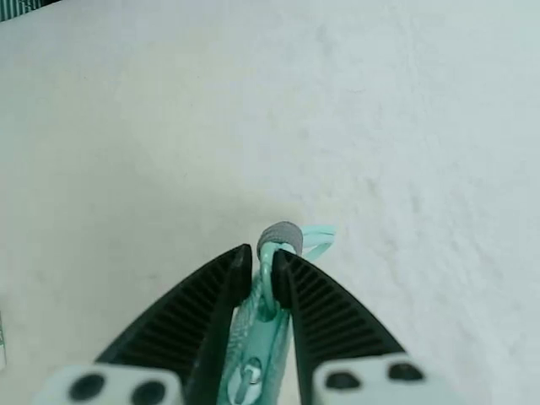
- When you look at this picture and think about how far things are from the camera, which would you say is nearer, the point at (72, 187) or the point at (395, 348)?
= point at (395, 348)
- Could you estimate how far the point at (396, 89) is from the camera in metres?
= 0.285
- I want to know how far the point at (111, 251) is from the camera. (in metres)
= 0.315
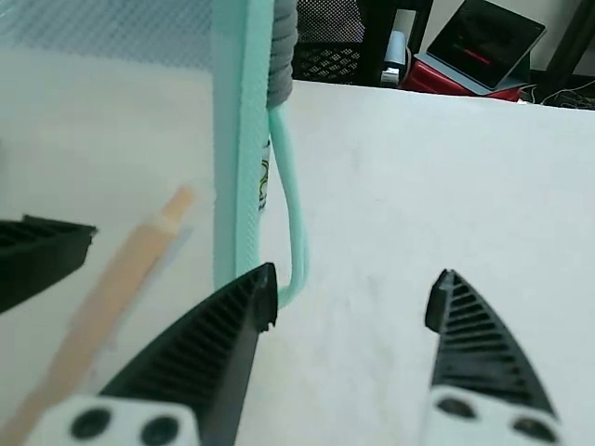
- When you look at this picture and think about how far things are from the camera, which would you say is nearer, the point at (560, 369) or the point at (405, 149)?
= point at (560, 369)
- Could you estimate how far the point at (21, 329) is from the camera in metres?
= 0.213
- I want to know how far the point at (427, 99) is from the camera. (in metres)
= 0.427
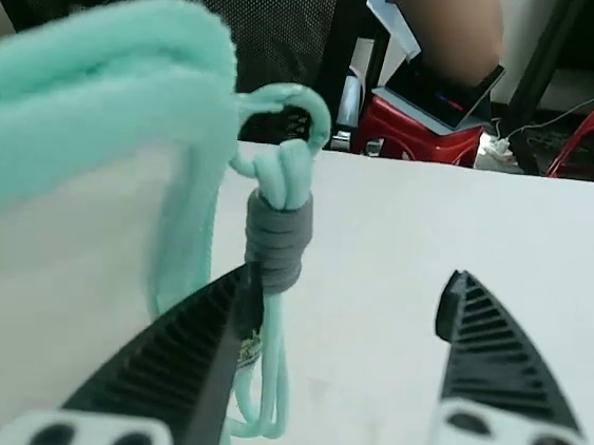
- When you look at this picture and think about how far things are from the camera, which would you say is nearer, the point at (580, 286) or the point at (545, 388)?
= point at (545, 388)
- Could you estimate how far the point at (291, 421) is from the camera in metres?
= 0.242
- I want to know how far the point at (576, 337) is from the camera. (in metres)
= 0.313
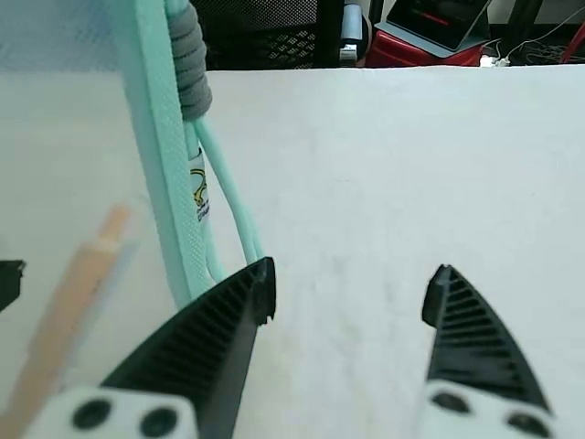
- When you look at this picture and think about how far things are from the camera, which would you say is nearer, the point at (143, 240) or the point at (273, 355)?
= point at (273, 355)
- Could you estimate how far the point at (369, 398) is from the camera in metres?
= 0.206
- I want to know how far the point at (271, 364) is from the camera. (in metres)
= 0.215
